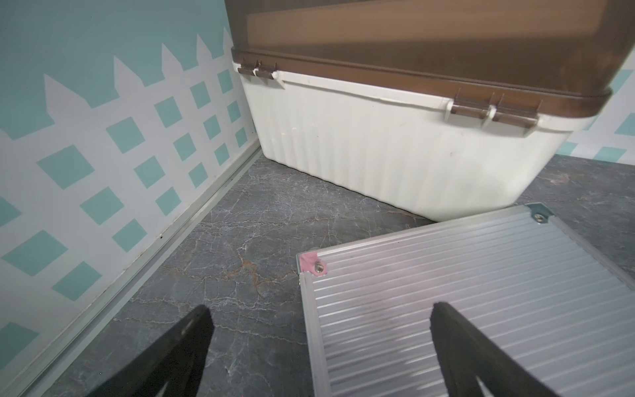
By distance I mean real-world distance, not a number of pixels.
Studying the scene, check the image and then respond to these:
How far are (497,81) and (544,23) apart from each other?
0.105 ft

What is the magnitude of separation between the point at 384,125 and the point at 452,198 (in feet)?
0.307

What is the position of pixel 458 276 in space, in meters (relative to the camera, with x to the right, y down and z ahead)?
(0.091, 0.051, 0.145)

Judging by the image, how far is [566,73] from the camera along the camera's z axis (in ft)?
0.432

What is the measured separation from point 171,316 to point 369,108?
0.245 m

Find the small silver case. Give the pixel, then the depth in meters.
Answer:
(481,309), 0.130 meters

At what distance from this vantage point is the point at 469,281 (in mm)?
142

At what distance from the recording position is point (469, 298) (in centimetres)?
13.5

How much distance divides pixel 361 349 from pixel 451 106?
0.157m

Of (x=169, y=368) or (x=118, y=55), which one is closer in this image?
(x=169, y=368)

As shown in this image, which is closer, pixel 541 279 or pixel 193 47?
pixel 541 279

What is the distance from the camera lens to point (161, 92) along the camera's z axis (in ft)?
0.907

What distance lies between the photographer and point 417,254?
0.516 ft

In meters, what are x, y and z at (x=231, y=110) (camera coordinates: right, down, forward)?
(-0.159, -0.139, 0.399)

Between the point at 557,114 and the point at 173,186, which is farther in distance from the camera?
the point at 173,186

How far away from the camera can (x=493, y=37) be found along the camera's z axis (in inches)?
5.45

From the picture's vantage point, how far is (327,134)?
0.244m

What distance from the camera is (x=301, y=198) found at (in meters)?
0.288
